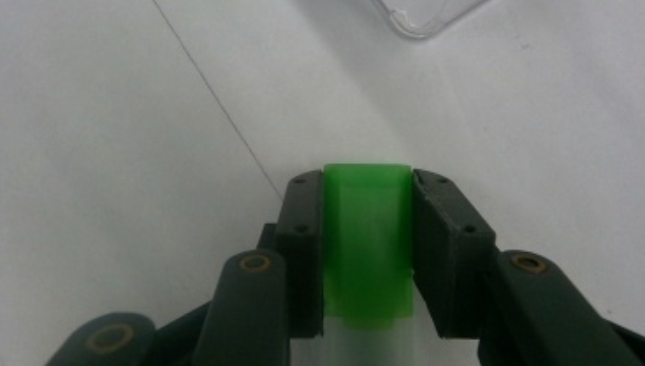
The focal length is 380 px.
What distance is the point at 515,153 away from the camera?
112mm

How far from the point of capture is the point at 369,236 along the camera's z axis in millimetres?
80

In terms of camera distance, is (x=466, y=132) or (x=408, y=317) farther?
(x=466, y=132)

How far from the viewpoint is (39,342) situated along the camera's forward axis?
0.112 meters

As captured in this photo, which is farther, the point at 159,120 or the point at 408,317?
the point at 159,120

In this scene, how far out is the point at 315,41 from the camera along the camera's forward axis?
0.387 ft

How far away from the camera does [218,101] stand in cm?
11.7

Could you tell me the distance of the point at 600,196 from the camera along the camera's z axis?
0.110 metres

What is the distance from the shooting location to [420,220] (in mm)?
78

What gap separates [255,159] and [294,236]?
0.165 feet

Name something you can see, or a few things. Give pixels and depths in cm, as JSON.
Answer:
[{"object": "translucent tube", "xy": [368, 241], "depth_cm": 7.9}]

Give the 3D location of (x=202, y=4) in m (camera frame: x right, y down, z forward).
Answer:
(-0.037, -0.056, 0.120)

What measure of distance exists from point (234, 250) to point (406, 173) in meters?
0.058

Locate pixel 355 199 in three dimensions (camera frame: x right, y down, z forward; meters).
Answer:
(0.007, 0.003, 0.080)

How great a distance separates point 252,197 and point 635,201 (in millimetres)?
113

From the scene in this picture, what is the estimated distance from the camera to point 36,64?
121 millimetres

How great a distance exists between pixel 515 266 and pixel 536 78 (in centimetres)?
7.4
